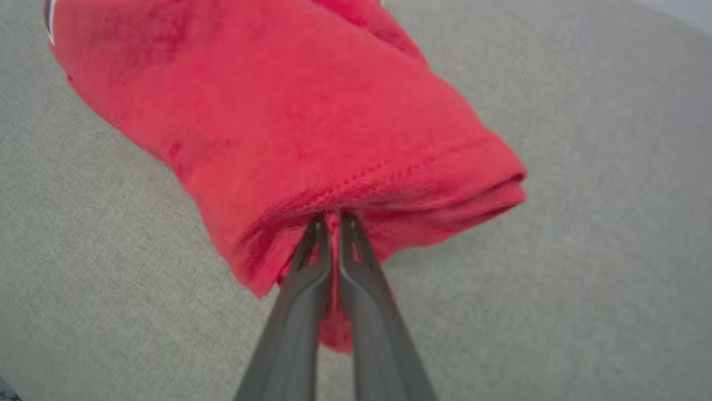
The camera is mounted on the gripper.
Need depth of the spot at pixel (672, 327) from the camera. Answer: 18.0 centimetres
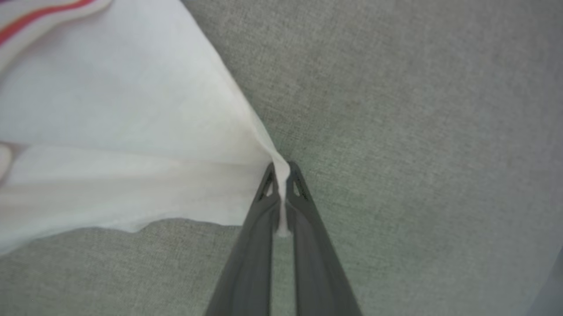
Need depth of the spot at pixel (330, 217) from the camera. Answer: 10.9 centimetres
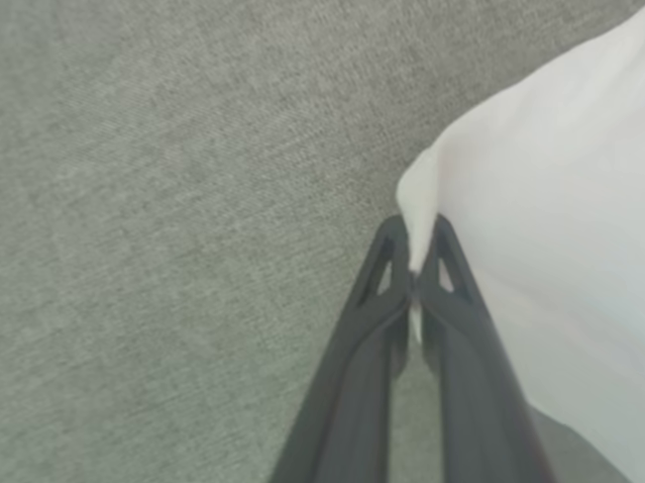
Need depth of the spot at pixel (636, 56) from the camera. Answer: 10.1 centimetres
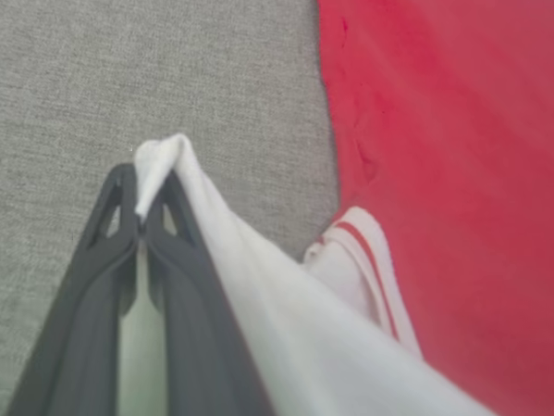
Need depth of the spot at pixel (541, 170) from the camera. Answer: 20.0 centimetres
